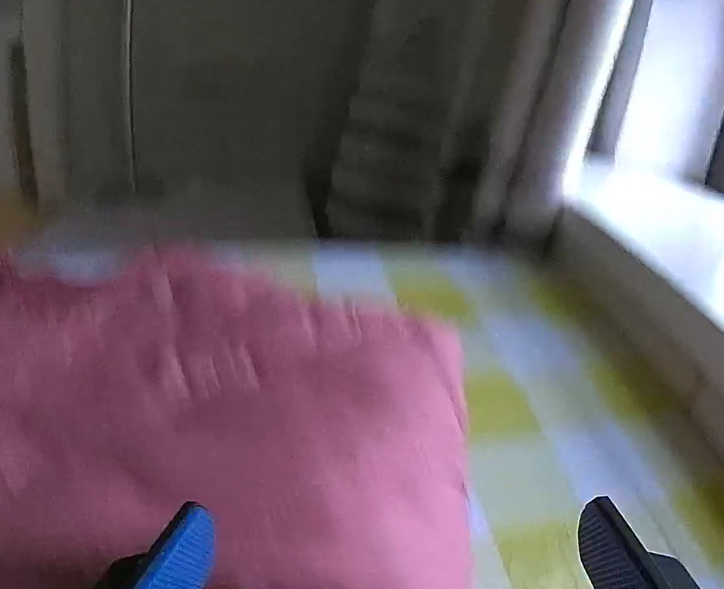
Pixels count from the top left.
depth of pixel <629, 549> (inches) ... 2.9
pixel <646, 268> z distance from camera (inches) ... 14.3
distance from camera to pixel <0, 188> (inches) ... 38.8
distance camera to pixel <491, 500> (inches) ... 8.9
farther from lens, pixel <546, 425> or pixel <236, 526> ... pixel <546, 425>
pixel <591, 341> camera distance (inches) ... 14.2
